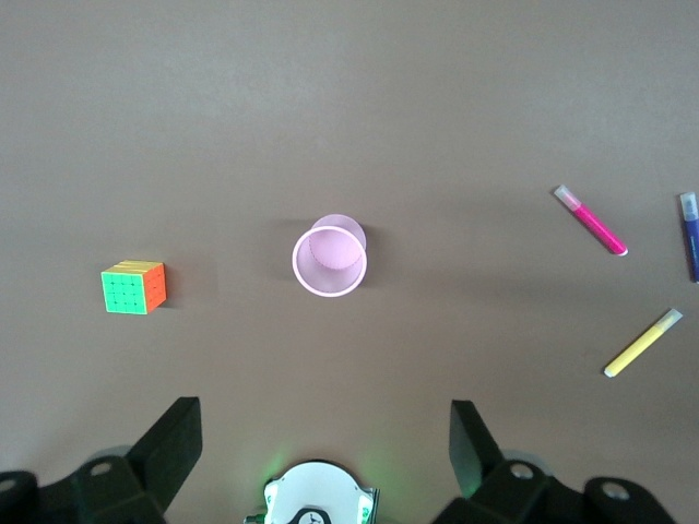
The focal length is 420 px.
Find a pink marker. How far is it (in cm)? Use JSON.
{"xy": [590, 221], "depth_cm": 56.1}
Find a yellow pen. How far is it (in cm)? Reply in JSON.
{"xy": [643, 342], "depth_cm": 60.7}
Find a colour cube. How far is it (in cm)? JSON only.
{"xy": [134, 286], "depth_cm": 57.9}
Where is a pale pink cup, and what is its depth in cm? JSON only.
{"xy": [297, 263], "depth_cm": 51.6}
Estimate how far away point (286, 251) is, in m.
0.609
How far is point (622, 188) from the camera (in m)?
0.555
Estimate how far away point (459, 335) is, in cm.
63.0
